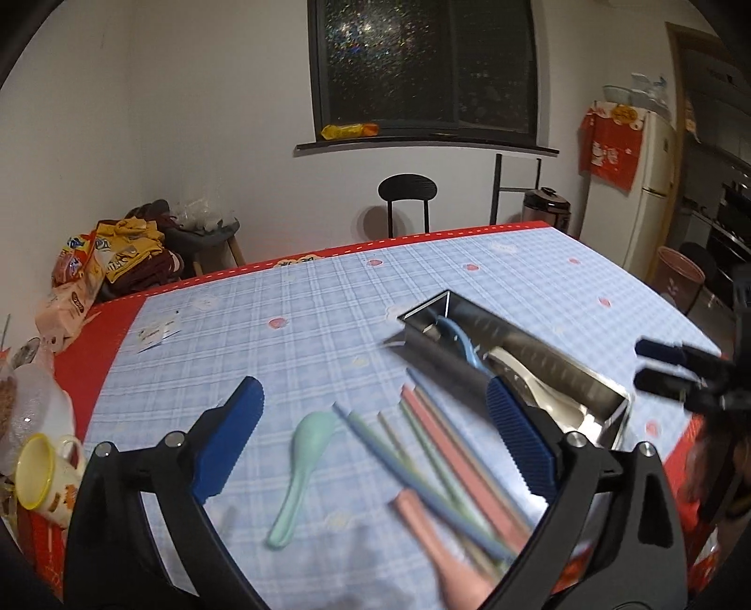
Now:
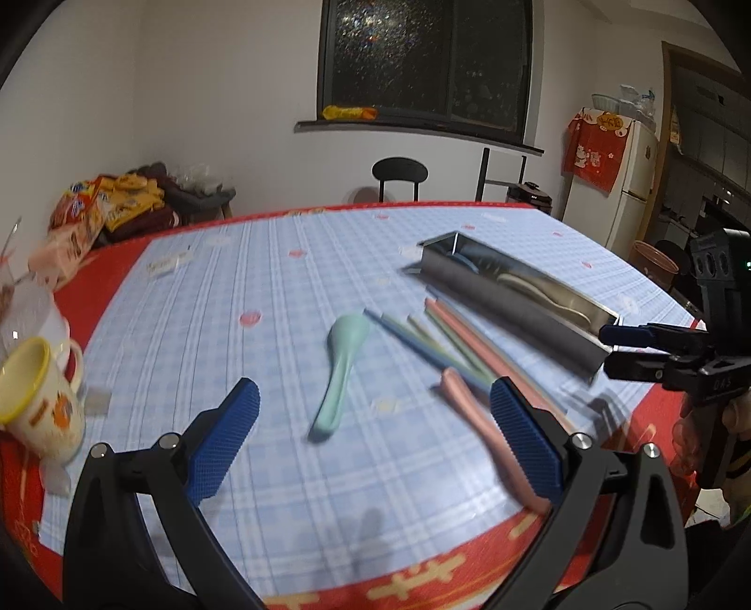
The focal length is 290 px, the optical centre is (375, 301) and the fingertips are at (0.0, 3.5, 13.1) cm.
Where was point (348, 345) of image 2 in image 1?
[308, 454]
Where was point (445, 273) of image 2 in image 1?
[429, 351]
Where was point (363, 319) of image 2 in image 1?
[331, 417]
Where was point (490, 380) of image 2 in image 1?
[456, 495]
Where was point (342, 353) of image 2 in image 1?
[303, 461]
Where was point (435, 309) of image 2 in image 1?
[410, 401]
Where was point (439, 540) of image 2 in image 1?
out of view
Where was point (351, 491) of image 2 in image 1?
[299, 593]
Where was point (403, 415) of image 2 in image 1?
[355, 531]
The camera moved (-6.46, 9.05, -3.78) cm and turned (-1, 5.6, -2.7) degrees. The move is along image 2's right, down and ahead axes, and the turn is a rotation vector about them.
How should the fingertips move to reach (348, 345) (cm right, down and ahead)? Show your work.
In image 1: (308, 454)
Lens distortion: too large to triangulate
Depth ≈ 26.9 cm
Right of the camera ≈ -2.6 cm
Down from the camera ≈ 4.2 cm
From the fingertips = (right, down, depth) − fingertips = (-2.6, 4.2, 26.9) − (0.0, 3.5, 13.1) = (-2.6, 0.7, 13.8) cm
Between the fingers? no
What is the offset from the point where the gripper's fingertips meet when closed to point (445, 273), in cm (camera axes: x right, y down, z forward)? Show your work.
In image 1: (429, 351)
Lens distortion: small
With the camera's turn undone = (429, 351) rotated by (1, -5.6, 2.7) degrees = (398, 347)
Disparity in y = 347 − 273 = 74 px
Pixels from centre = 347 − 301 = 46 px
Depth = (focal length × move down − pixels from centre × move ahead) / disparity = (290 × 9.05 − 46 × (-3.78)) / 74 = (2624.5 − (-173.88)) / 74 = 2798.38 / 74 = 37.8 cm
Right of the camera ≈ 9.4 cm
Down from the camera ≈ -3.6 cm
From the fingertips = (right, down, depth) − fingertips = (9.4, -3.6, 37.8) − (0.0, 3.5, 13.1) = (9.4, -7.1, 24.7) cm
Between the fingers? no
